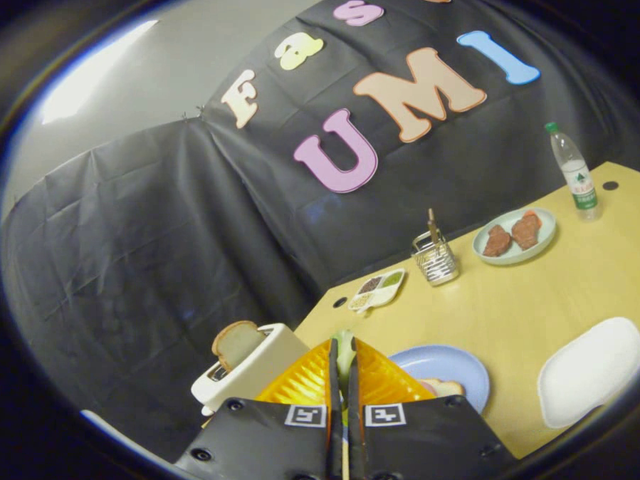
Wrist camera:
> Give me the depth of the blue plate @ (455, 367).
It's 8.8in away.
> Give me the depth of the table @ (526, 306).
It's 9.2in away.
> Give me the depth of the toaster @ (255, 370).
It's 10.7in away.
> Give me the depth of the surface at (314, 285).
It's 44.0in away.
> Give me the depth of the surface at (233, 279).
It's 35.3in away.
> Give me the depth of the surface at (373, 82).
It's 25.1in away.
